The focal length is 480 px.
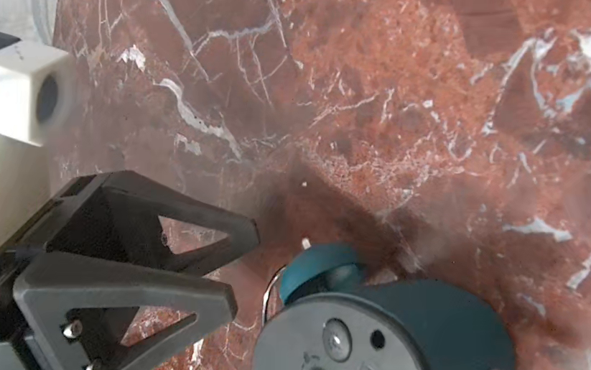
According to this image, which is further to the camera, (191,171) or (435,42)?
(191,171)

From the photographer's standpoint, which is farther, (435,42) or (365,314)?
(435,42)

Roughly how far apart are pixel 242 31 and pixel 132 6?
0.519 ft

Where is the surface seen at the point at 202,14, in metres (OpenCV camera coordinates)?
(-0.059, -0.102, 0.317)

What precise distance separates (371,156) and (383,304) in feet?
0.261

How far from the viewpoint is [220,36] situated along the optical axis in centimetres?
30.0

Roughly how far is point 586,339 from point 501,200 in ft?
0.159

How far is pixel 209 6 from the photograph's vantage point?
0.311m

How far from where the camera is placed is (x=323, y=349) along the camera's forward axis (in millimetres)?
156

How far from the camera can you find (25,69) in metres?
0.180

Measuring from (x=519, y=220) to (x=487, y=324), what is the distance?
0.114ft

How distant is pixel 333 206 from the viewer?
22.7cm

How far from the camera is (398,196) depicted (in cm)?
20.0

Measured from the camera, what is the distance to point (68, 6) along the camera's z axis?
51.4cm

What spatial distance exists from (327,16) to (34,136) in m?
0.135

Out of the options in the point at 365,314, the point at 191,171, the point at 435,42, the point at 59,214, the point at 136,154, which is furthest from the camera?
the point at 136,154

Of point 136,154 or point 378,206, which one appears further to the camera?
point 136,154

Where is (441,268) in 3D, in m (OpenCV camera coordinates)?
(0.057, 0.030, 0.184)

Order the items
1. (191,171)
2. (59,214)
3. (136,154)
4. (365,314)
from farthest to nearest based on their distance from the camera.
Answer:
(136,154), (191,171), (59,214), (365,314)

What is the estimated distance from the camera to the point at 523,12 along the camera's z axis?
161 mm

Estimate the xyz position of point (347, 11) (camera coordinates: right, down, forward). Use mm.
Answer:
(24, -74, 222)

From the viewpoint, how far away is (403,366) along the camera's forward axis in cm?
13.3

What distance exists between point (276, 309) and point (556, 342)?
0.143 meters
